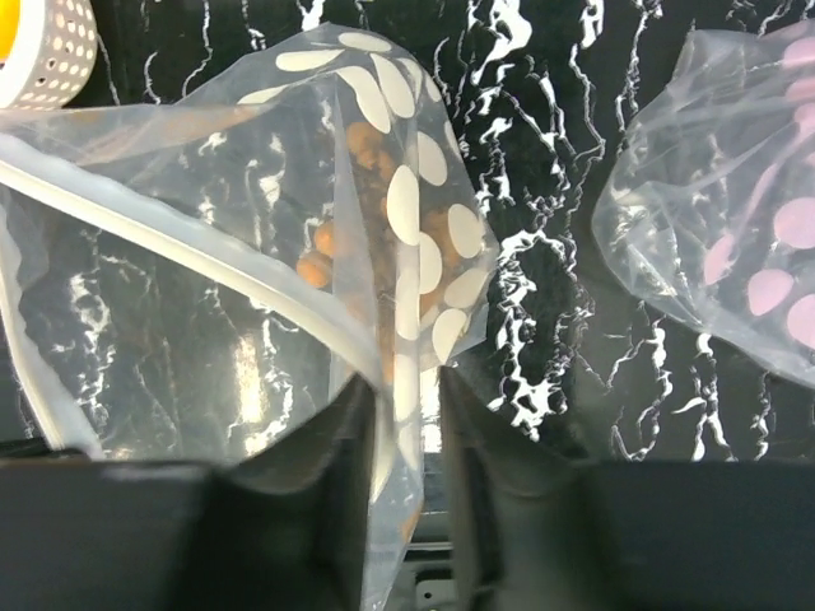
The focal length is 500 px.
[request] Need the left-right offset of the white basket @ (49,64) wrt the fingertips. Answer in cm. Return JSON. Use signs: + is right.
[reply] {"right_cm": -19.4}
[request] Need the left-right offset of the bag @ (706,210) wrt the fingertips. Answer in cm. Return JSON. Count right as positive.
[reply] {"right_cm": 15.3}
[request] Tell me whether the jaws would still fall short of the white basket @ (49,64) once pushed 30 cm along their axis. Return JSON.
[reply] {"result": false}
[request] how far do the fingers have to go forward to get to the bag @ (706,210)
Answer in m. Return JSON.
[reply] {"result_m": 0.121}
